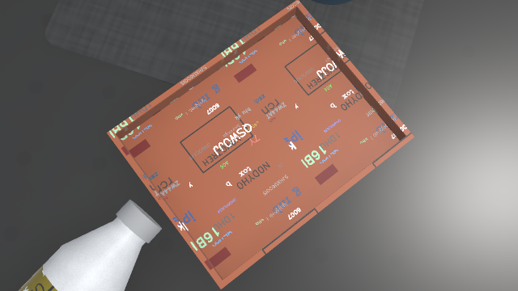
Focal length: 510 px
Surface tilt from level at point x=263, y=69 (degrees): 0 deg
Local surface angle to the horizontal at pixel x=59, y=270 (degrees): 25 deg
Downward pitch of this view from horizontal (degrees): 78 deg
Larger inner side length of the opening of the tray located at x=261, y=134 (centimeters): 17 centimeters
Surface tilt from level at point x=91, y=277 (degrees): 26 deg
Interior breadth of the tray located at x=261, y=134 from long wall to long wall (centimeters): 13 centimeters
